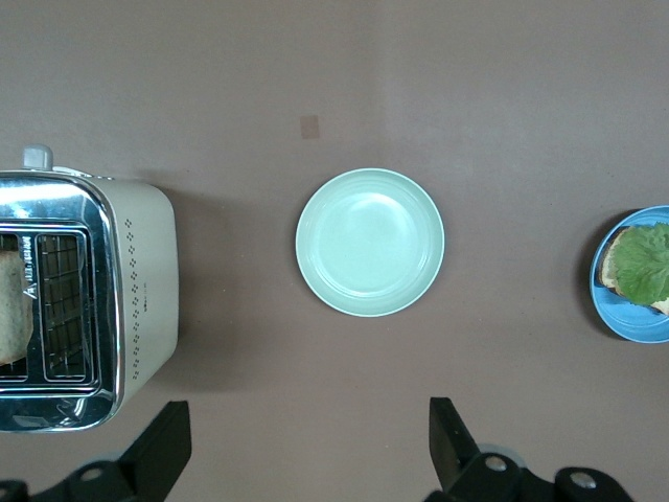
1. distance left right from fingers to the toaster? In centimetres, please.
left 21.7
2. I need the approach-axis distance from the fingertips to the toaster. In centimetres, please. Leave out the unit.
20.6
3. What is the depth gap between the gripper fingertips and the mint-green plate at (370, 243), along the approach direction only? In centimetres, please. Leave out the unit.
39.7
4. Side offset from my fingertips to the mint-green plate? In centimetres, please.
right 5.4
